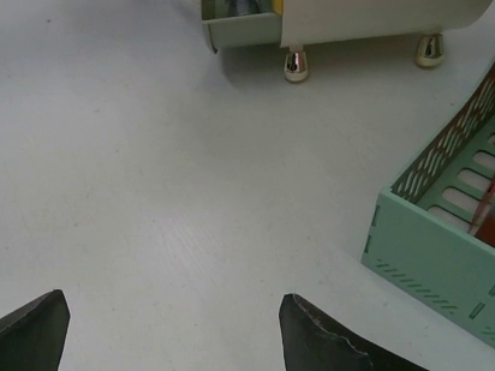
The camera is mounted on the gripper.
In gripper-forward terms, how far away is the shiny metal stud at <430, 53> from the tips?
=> Approximately 34.3 centimeters.
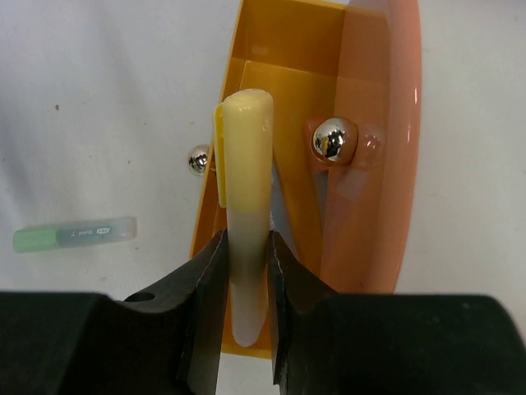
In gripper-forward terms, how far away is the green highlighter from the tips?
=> Approximately 9.3 centimeters.
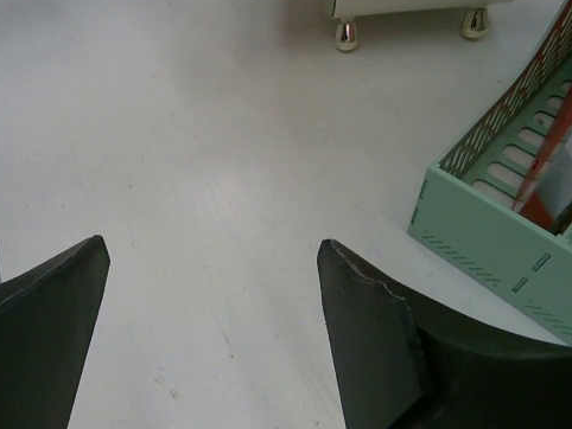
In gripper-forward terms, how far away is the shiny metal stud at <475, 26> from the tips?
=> Approximately 33.3 centimeters.
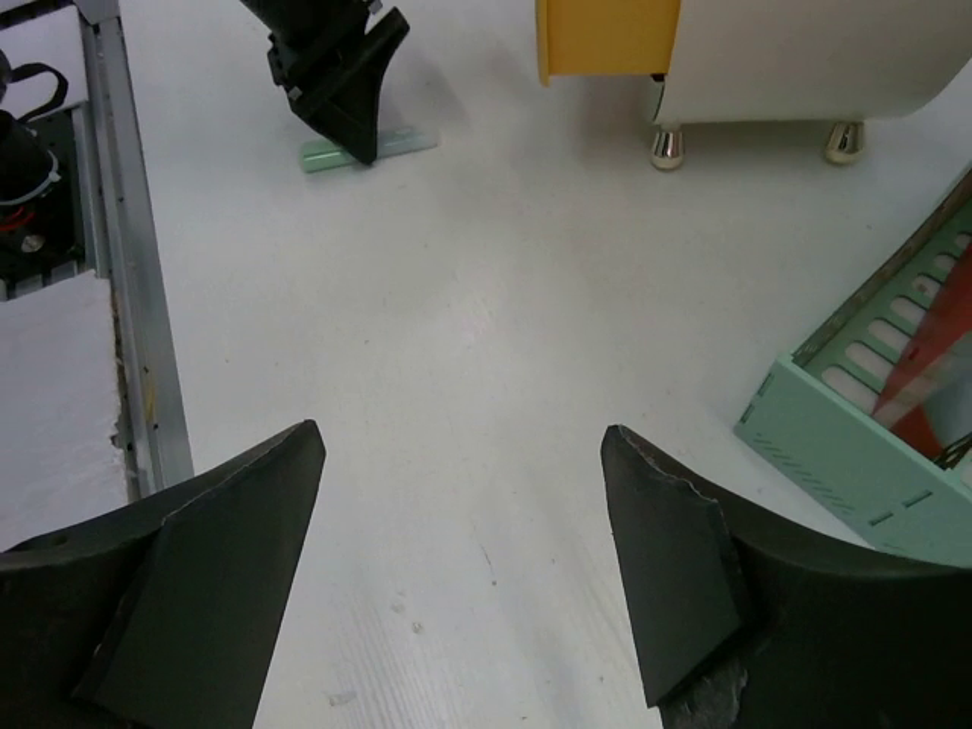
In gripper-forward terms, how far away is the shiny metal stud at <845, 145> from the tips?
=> Approximately 31.1 centimeters.
